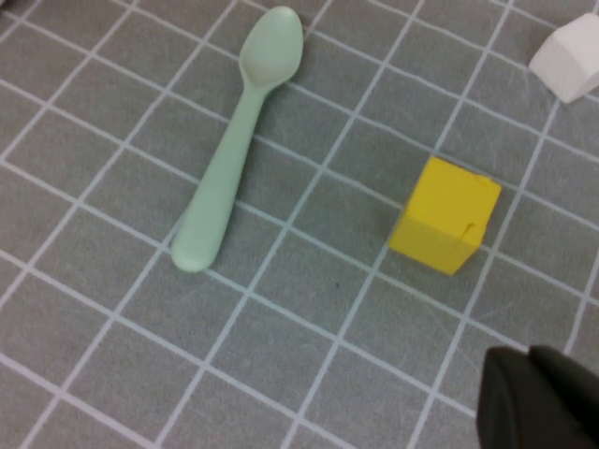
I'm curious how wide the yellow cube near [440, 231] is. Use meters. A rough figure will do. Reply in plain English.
Edge to edge, the yellow cube near [440, 231] spans 0.04 meters.

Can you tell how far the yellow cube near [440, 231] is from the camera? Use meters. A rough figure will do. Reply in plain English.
The estimated depth of the yellow cube near [440, 231] from the camera is 0.25 meters.

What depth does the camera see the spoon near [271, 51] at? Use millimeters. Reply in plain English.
Seen from the camera, the spoon near [271, 51] lies at a depth of 316 millimeters.

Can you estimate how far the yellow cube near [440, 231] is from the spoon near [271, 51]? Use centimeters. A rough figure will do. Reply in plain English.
The spoon near [271, 51] and the yellow cube near [440, 231] sit about 14 centimeters from each other.

